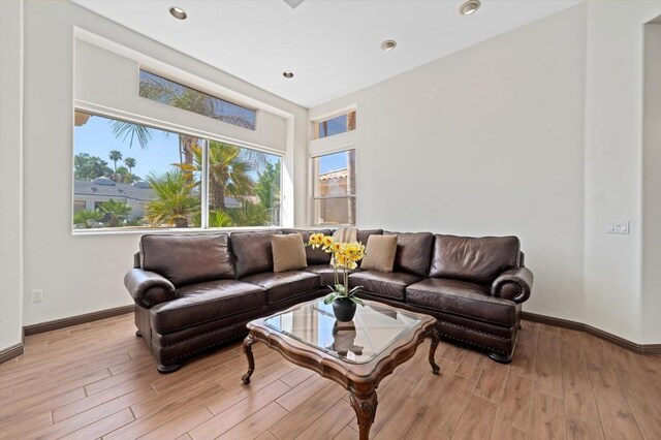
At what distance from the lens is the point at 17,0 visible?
82.7 inches

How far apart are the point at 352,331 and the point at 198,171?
3257mm

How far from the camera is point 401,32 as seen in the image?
2.97 meters

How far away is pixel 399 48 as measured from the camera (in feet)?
10.6

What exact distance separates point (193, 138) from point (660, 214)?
5.07 m

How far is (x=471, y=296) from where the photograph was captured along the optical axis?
2.17 m

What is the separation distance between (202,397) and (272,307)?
3.23 ft

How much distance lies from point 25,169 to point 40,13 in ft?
4.80

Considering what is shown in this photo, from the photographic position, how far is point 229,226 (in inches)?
161

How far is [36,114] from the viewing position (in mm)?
2434

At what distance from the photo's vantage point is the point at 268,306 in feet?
8.21

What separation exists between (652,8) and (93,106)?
5258 mm

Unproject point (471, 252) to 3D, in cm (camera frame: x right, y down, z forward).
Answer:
(148, 34, 274)

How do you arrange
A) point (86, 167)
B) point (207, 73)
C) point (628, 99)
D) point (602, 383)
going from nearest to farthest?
point (602, 383)
point (628, 99)
point (86, 167)
point (207, 73)

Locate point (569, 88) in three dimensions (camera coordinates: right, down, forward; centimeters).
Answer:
(240, -132, 263)

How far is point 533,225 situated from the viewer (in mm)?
2820

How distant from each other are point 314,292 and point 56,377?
6.84 ft

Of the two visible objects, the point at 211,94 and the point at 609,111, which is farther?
the point at 211,94

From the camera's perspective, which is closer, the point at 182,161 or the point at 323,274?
the point at 323,274

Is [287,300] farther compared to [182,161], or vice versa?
[182,161]

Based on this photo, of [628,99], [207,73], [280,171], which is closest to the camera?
[628,99]

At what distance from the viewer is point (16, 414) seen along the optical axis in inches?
57.3

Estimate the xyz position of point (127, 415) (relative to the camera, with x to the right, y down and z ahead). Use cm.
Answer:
(-113, 109, 146)
